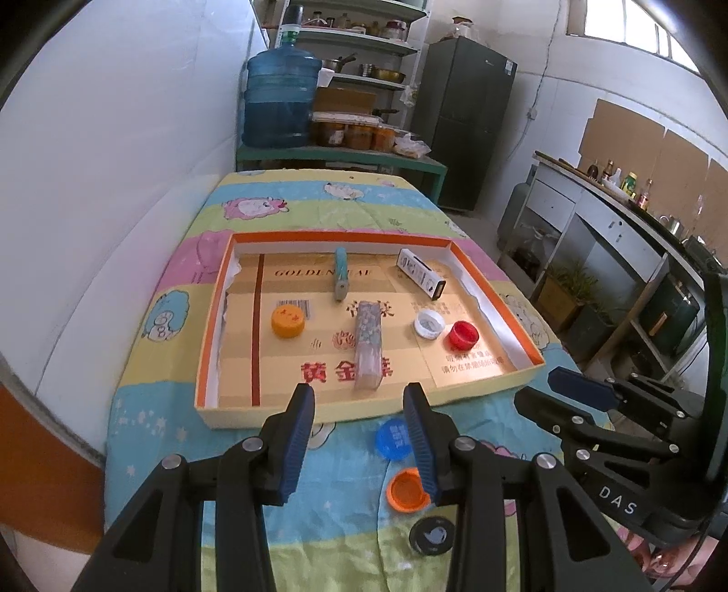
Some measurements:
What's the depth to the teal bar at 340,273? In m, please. approximately 0.279 meters
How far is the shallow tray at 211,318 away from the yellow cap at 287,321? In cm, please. approximately 6.6 centimeters
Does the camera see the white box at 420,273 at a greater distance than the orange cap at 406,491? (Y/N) Y
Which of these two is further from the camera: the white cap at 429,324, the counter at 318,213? the counter
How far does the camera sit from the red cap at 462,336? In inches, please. approximately 10.7 inches
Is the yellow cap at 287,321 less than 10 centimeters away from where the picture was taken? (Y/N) N
